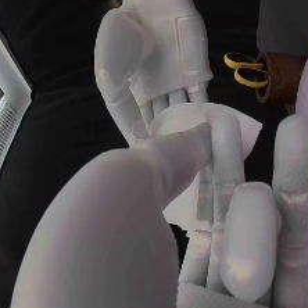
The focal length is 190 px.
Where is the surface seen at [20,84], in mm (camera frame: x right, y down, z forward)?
(-977, -448, 1181)

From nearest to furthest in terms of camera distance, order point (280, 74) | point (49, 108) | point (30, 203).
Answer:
point (280, 74) < point (30, 203) < point (49, 108)

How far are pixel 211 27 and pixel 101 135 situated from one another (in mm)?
754

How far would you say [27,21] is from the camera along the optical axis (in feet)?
3.246

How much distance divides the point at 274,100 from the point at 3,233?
3.925ft

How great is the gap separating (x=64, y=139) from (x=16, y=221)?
0.430 m

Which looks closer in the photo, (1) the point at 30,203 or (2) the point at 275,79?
(2) the point at 275,79

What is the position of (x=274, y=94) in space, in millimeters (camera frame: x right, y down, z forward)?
(209, -92, 290)

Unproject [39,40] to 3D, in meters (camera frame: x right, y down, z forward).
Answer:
(-0.761, -0.632, 1.081)

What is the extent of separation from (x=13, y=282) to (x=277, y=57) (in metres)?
1.120

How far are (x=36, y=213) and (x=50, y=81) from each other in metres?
0.845

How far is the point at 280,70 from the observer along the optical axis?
0.895 feet

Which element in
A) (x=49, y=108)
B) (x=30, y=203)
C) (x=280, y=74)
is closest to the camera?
(x=280, y=74)

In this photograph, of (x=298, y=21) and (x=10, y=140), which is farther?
(x=10, y=140)

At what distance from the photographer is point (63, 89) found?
1.195m

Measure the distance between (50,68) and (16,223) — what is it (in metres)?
0.868

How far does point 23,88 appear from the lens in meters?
1.204

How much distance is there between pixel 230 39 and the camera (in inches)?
37.79

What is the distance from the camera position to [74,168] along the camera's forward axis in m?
0.849

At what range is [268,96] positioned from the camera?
29.5 cm

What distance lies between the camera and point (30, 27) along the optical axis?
39.94 inches

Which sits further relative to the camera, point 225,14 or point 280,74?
point 225,14

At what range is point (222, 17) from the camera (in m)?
0.908
